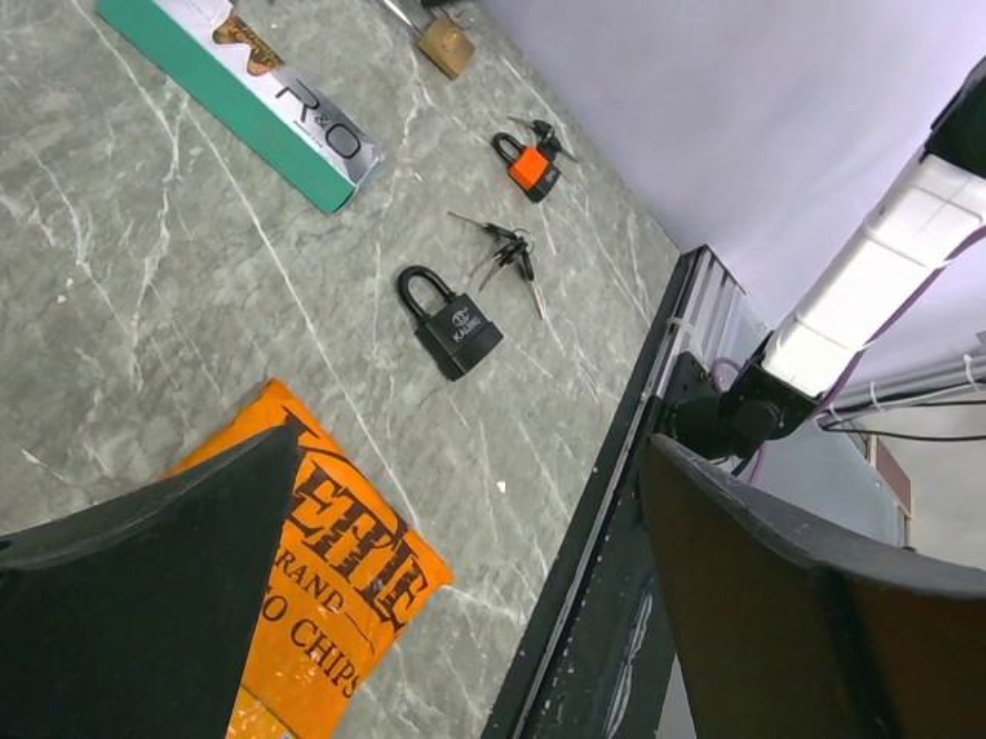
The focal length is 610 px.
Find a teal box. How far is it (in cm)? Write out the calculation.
Pixel: (196, 39)
Edges: (212, 112), (268, 48)
Size in pixels = √((268 − 212)² + (112 − 48)²) = 85 px
Physical size ≈ 5.6 cm
Distance = focal length × physical size ÷ size in pixels = 610 × 5.6 ÷ 85 = 40.2 cm
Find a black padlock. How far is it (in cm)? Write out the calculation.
Pixel: (456, 334)
Edges: (400, 273), (480, 361)
Size in pixels = √((480 − 400)² + (361 − 273)²) = 119 px
Physical size ≈ 8.7 cm
Distance = focal length × physical size ÷ size in pixels = 610 × 8.7 ÷ 119 = 44.6 cm
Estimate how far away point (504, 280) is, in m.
0.531
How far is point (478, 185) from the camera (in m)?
0.547
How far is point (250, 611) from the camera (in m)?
0.121
